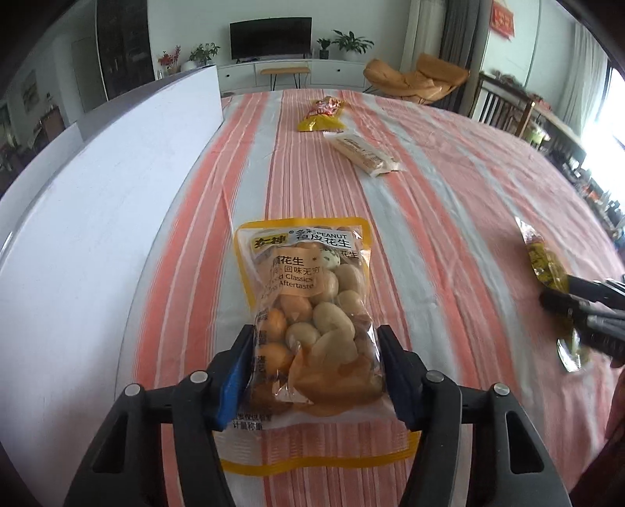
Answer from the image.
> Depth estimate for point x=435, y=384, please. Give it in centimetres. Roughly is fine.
about 7 cm
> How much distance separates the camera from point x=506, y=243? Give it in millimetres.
about 181 mm
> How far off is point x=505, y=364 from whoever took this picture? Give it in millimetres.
about 114 mm
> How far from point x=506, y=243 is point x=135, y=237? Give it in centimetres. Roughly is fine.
about 32 cm
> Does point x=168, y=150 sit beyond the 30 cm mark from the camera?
no
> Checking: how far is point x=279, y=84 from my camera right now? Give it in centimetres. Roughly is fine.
about 200 cm
